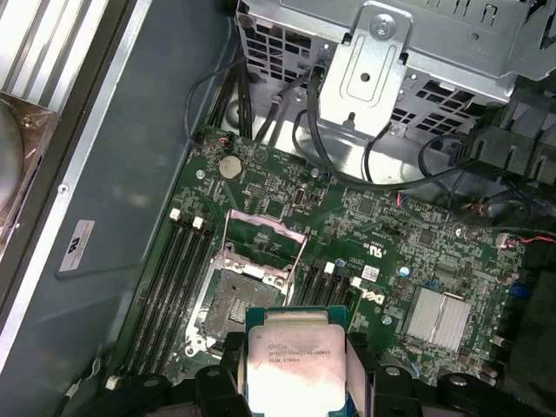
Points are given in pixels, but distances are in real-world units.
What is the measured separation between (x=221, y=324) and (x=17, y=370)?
0.15 metres

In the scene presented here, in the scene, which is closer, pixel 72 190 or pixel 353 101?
pixel 72 190

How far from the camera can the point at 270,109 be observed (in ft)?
1.06

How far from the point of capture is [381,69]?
225 mm

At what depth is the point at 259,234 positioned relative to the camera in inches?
11.82

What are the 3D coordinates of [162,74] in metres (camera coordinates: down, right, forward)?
(-0.083, -0.068, 0.206)

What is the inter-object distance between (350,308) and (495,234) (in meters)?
0.14

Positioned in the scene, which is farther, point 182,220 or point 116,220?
point 182,220

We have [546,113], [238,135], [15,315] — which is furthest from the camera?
[238,135]

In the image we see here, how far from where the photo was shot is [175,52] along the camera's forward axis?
0.701 ft

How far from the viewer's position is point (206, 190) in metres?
0.30

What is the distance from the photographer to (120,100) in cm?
16.6

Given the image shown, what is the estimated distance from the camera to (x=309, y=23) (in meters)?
0.23

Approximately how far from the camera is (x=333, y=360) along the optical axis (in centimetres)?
15.1

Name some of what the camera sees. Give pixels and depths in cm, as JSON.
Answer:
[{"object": "cpu cover", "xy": [262, 237], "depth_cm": 30.0}]

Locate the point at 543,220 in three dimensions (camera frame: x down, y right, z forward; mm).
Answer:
(7, 222, 283)

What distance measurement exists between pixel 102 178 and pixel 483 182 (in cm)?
29.4

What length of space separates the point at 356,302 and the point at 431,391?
0.18 meters
